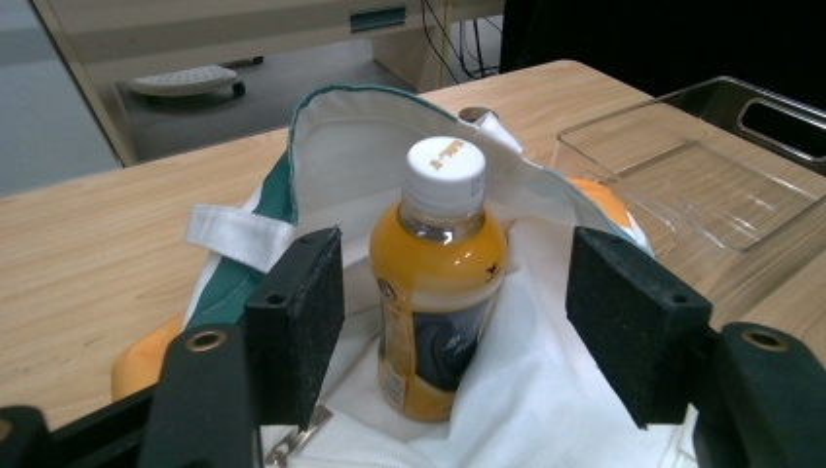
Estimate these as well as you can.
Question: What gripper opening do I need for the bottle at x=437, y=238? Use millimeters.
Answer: 51

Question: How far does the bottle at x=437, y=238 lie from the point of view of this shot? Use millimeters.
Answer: 163

